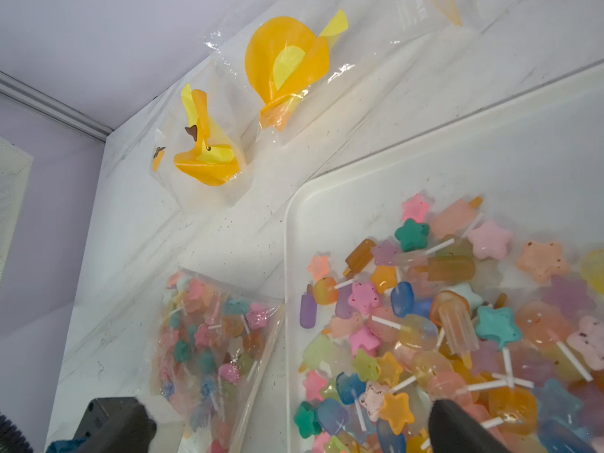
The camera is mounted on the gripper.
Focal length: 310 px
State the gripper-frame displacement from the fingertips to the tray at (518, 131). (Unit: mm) right: 153, then up: 58, then forward: 150
